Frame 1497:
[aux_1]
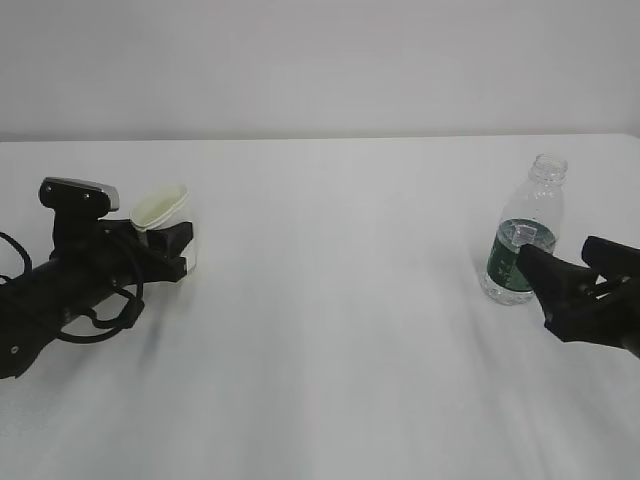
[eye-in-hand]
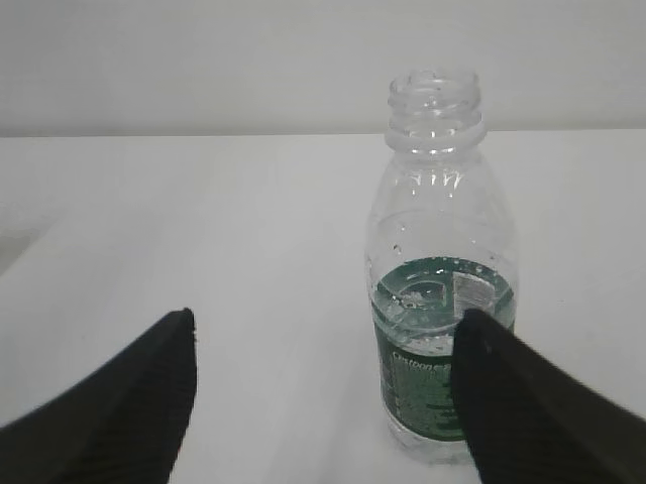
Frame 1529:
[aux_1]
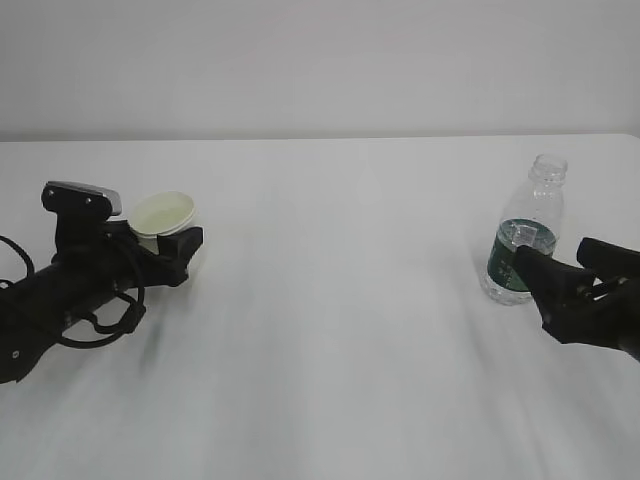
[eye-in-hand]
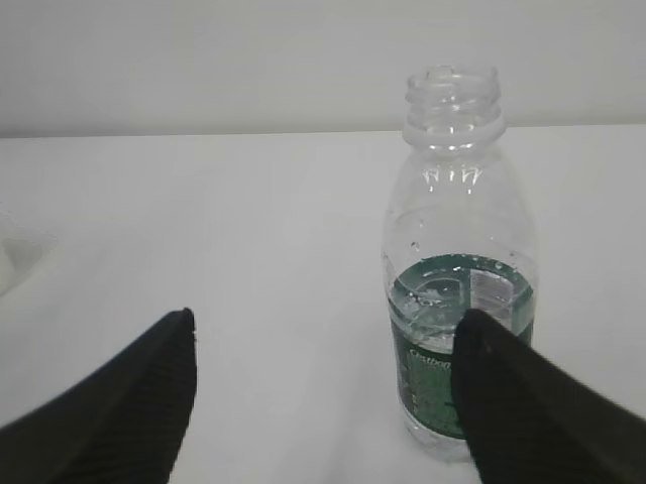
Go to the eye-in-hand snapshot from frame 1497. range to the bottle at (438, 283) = 18.0 cm
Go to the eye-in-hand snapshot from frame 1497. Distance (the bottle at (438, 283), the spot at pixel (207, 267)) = 23.3 cm
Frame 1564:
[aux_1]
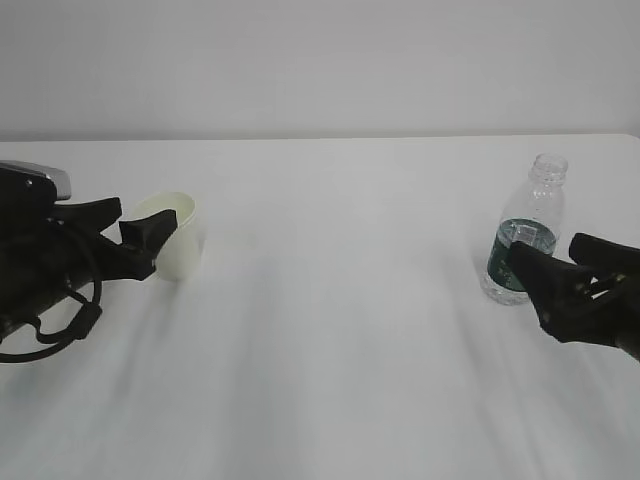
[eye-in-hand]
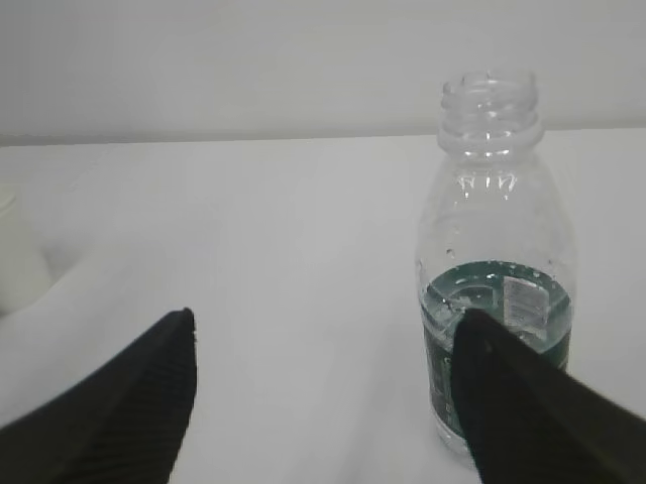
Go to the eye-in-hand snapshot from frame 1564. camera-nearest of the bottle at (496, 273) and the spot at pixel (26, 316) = The bottle at (496, 273)
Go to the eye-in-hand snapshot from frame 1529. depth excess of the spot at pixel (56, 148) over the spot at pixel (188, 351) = 50.6 cm
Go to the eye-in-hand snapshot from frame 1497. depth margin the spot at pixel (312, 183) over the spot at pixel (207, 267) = 8.0 cm
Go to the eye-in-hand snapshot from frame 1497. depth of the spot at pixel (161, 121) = 59.3 cm
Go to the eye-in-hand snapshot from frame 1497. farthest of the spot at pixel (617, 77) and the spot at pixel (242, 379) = The spot at pixel (617, 77)
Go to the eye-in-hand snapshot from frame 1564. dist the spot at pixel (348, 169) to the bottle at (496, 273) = 31.4 cm
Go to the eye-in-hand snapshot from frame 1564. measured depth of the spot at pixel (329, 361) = 29.6 cm
